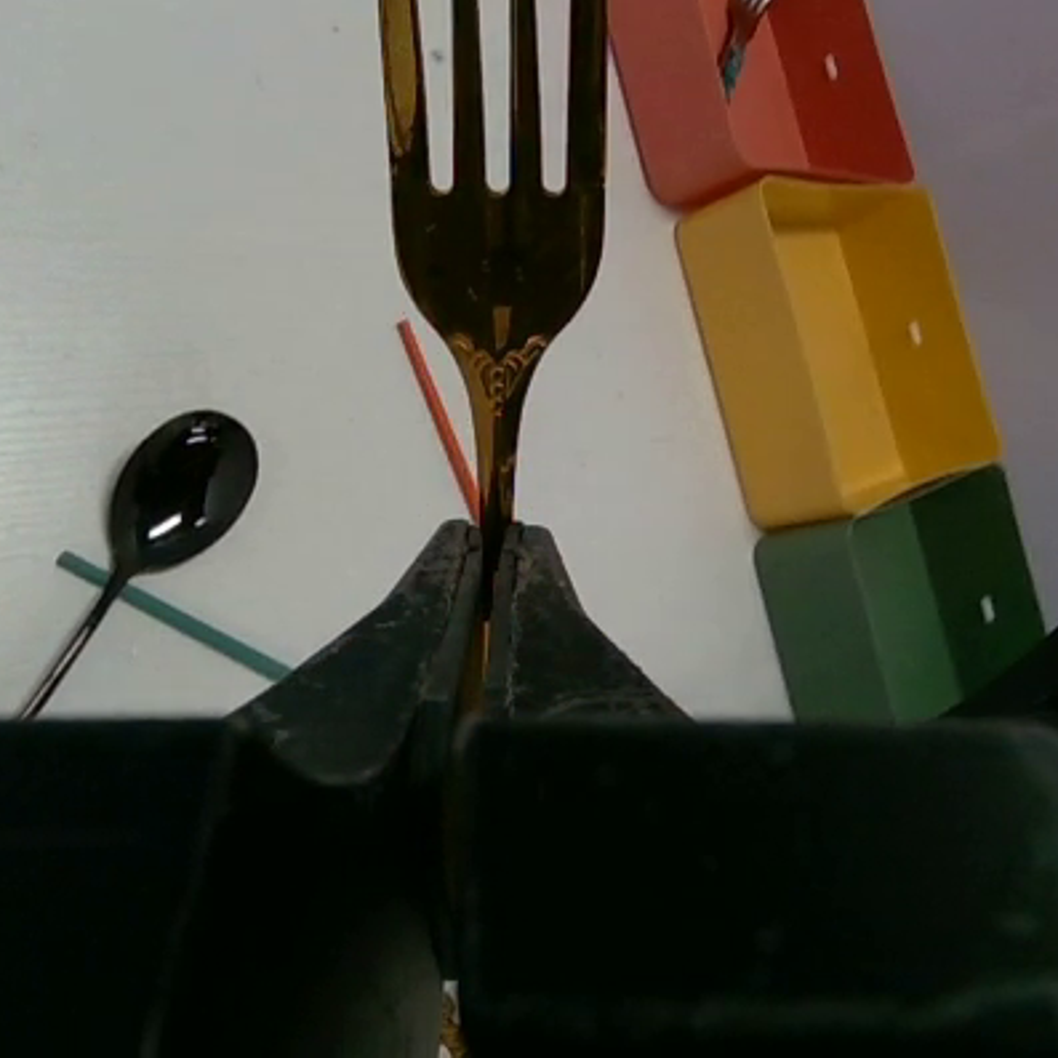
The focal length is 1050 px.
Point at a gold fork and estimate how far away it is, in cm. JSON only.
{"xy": [497, 265], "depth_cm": 13.1}
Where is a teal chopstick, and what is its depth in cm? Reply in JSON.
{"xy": [238, 651], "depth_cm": 34.5}
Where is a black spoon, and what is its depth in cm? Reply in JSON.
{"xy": [185, 486], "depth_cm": 32.4}
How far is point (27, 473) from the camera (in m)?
0.312
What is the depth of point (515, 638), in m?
0.098
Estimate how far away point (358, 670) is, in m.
0.091
